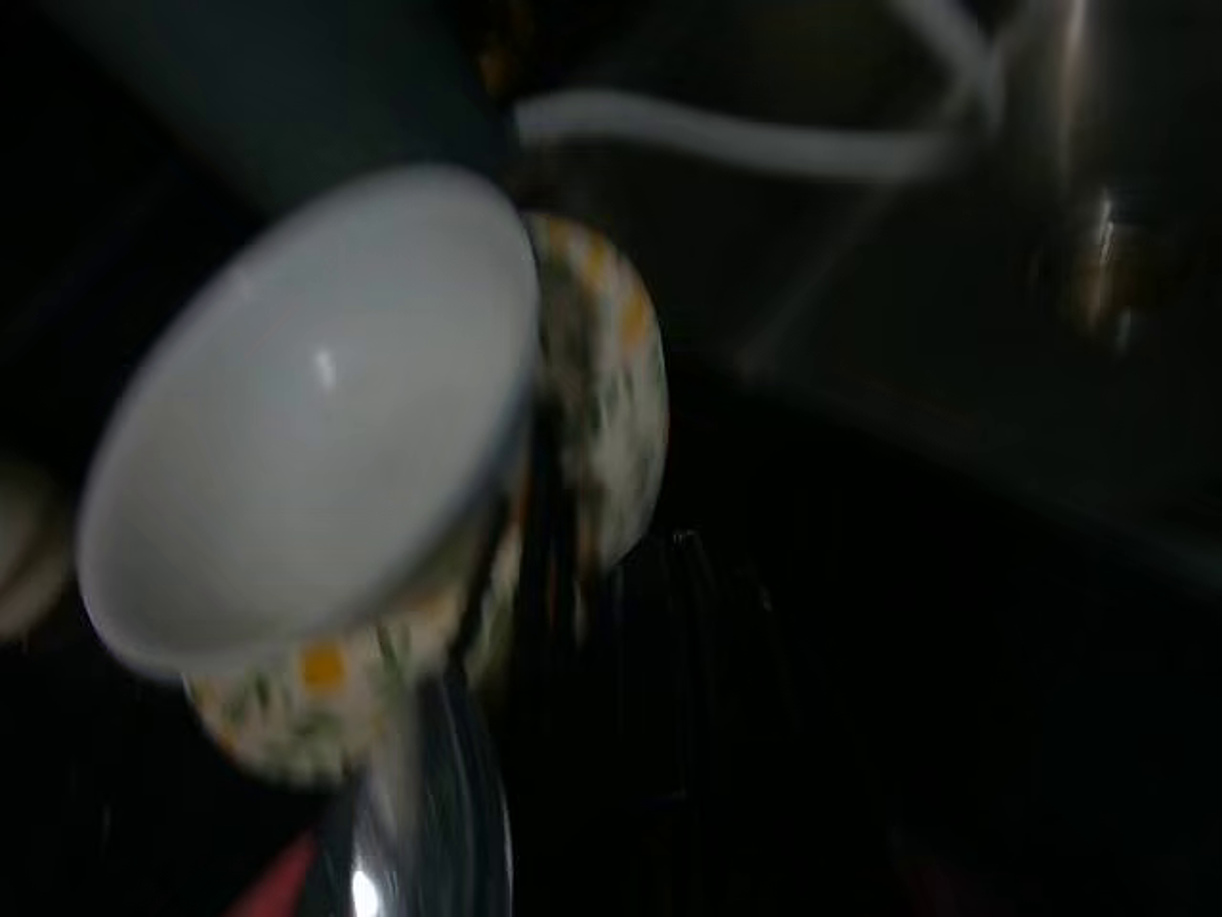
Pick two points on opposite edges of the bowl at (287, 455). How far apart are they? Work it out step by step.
True span ≈ 15.5 cm
Opposite edges: (116, 653), (508, 202)
Apparent span = √((508 − 116)² + (653 − 202)²) = 598 px
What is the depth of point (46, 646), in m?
0.323
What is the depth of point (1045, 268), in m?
0.473
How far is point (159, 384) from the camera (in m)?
0.254
